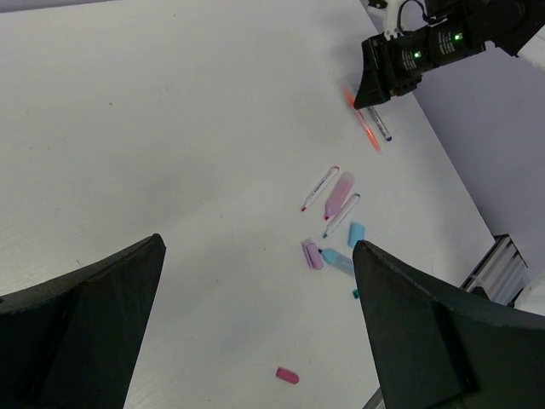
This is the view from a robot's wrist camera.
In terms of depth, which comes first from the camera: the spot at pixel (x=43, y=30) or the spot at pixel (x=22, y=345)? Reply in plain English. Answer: Between the spot at pixel (x=43, y=30) and the spot at pixel (x=22, y=345), the one that comes first in depth is the spot at pixel (x=22, y=345).
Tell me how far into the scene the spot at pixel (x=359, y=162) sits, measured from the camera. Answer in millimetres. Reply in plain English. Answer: From the viewpoint of this photo, the spot at pixel (x=359, y=162) is 615 millimeters away.
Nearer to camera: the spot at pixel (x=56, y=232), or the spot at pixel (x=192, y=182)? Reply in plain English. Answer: Between the spot at pixel (x=56, y=232) and the spot at pixel (x=192, y=182), the one that comes first in depth is the spot at pixel (x=56, y=232).
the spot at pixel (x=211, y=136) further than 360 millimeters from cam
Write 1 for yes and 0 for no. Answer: 1
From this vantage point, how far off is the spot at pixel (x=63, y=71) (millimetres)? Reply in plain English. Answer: The z-distance from the camera to the spot at pixel (x=63, y=71) is 417 millimeters.
